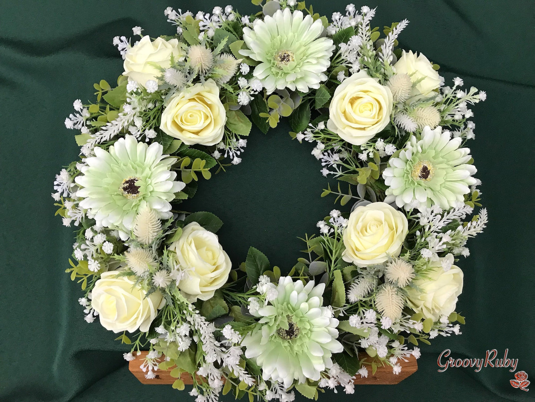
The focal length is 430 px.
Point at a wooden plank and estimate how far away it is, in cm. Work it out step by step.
Location: (370, 379)
Endpoints: (128, 368), (413, 372)
Size in pixels = √((413 - 128)² + (372 - 368)²) = 285 px
Real size ≈ 34.3 cm
Depth = focal length × real size / size in pixels = 430 × 34.3 / 285 = 51.8 cm
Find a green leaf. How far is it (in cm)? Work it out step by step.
Location: (205, 221)
Endpoints: (186, 216), (222, 225)
Size in pixels = √((222 - 186)² + (225 - 216)²) = 37 px
Real size ≈ 4.1 cm
Depth = focal length × real size / size in pixels = 430 × 4.1 / 37 = 47.6 cm
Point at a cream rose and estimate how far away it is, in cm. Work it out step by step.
Location: (200, 262)
Endpoints: (193, 222), (207, 299)
Size in pixels = √((207 - 193)² + (299 - 222)²) = 78 px
Real size ≈ 7.8 cm
Depth = focal length × real size / size in pixels = 430 × 7.8 / 78 = 43.0 cm
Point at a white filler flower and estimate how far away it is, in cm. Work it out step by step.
Location: (294, 334)
Endpoints: (281, 381), (309, 282)
Size in pixels = √((309 - 281)² + (381 - 282)²) = 103 px
Real size ≈ 10.1 cm
Depth = focal length × real size / size in pixels = 430 × 10.1 / 103 = 42.2 cm
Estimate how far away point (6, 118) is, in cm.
55.8
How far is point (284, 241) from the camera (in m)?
0.505
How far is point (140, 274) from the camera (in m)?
0.416
